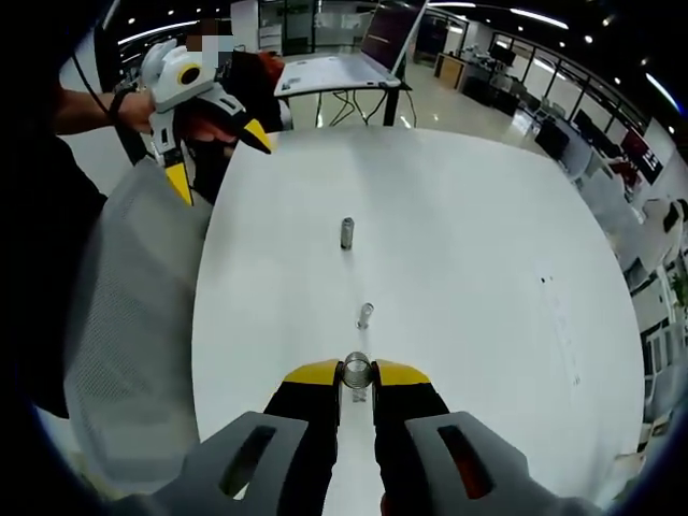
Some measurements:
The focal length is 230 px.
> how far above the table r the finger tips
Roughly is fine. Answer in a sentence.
The tips are 0.13 m up.
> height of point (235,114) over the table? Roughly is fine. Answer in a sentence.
It's 0.18 m up.
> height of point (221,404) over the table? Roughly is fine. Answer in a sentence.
Its height is 0.00 m.
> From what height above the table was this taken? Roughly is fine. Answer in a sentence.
The camera is at 0.27 m.
